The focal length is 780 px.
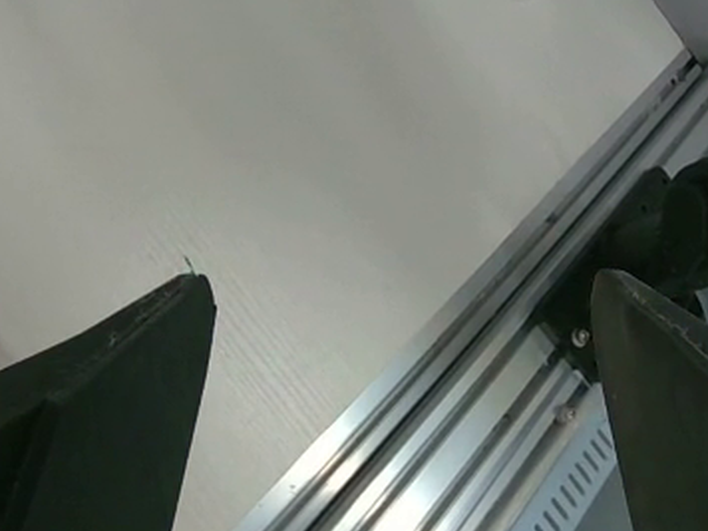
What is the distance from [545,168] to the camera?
586mm

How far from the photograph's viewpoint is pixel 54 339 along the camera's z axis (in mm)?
400

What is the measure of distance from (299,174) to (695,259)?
0.850 ft

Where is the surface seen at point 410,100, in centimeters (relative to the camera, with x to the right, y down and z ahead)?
(4.0, -11.6, 53.9)

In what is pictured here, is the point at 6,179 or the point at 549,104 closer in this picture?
the point at 6,179

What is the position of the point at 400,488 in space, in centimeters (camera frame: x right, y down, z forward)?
(2.8, 13.0, 46.9)

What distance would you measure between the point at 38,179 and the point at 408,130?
241 mm

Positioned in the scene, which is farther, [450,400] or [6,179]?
[450,400]

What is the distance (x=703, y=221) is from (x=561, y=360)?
0.14m

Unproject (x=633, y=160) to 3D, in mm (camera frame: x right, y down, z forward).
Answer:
(234, -88, 634)

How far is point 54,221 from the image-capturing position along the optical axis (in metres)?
0.41

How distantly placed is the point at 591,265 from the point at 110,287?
343mm

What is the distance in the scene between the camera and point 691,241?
0.49 metres

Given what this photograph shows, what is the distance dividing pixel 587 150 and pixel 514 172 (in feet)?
0.28

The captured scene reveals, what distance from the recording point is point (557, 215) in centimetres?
58.2

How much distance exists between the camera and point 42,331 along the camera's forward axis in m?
0.40

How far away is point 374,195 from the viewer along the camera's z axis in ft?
1.66

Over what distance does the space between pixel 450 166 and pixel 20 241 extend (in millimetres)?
282

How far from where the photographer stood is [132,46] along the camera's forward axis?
450 mm

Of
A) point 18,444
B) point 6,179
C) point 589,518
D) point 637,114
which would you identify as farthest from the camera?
point 637,114

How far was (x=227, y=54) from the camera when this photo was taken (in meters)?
0.48

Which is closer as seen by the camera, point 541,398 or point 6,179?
point 6,179

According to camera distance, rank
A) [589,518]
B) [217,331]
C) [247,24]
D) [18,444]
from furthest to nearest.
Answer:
[589,518] > [247,24] > [217,331] > [18,444]
